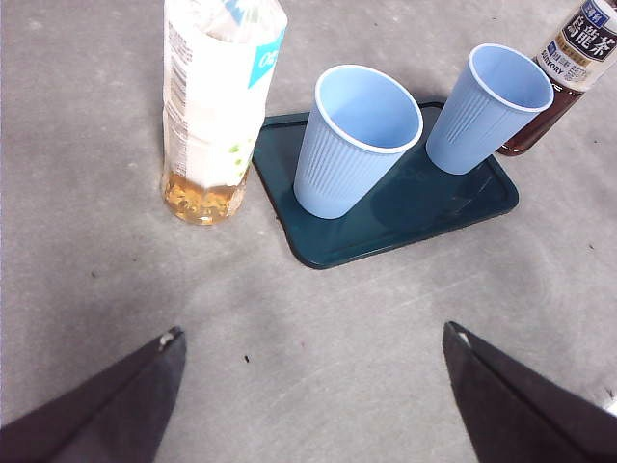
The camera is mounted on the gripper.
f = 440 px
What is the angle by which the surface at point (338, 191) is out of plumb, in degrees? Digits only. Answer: 6
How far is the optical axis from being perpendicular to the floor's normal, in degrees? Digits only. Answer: 56
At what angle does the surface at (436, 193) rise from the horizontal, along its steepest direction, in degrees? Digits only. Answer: 1
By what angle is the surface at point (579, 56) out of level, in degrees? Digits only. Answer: 83
